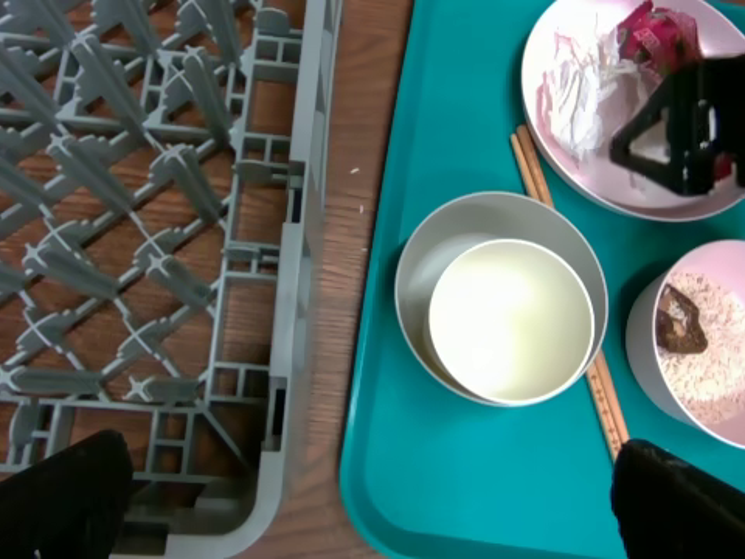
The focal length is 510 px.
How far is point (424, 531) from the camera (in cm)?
28.9
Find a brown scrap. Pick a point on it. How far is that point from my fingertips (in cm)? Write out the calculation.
Where the fingertips would meet: at (369, 460), depth ≈ 9.5 cm
Brown scrap: at (683, 319), depth ≈ 31.0 cm
Forward = object depth - fingertip depth = 31.0 - 9.5 = 21.5 cm
Right of the fingertips ≈ 19.2 cm
Down from the fingertips ≈ -1.1 cm
Distance = √(forward² + right² + down²) = √(21.5² + 19.2² + (-1.1)²) = 28.8 cm
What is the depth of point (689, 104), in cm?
26.0
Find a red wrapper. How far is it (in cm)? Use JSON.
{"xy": [652, 33], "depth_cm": 34.3}
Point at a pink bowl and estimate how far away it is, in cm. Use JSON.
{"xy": [727, 342], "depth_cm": 32.3}
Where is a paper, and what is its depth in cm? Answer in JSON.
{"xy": [584, 93], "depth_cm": 35.5}
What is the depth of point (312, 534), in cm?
28.5
